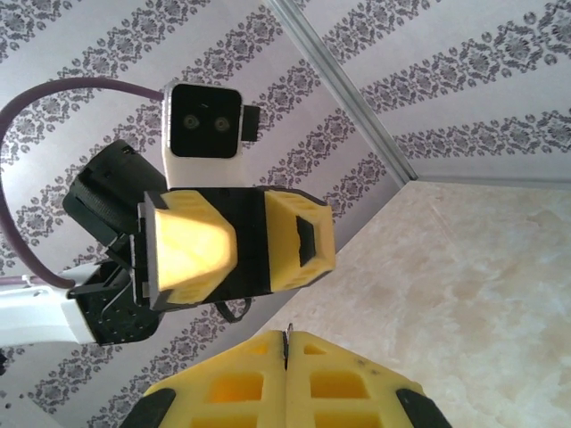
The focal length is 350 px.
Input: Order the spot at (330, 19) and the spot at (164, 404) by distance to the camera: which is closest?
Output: spot at (164, 404)
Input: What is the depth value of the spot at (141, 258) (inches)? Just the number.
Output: 7.6
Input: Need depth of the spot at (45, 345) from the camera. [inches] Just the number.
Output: 27.6
